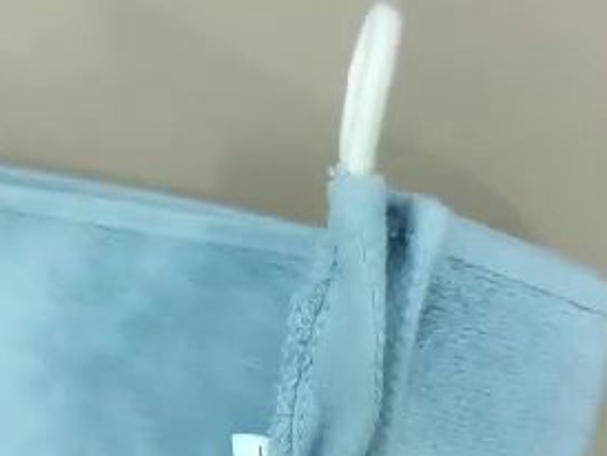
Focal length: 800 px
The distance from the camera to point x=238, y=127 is 22 cm.
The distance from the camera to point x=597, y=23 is 22 cm.
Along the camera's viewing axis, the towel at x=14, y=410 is 23 cm out.
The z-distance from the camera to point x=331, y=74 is 22 cm.
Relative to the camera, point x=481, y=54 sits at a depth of 22 cm.
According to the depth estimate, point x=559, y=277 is 19 cm from the camera.
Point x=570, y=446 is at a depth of 20 cm.
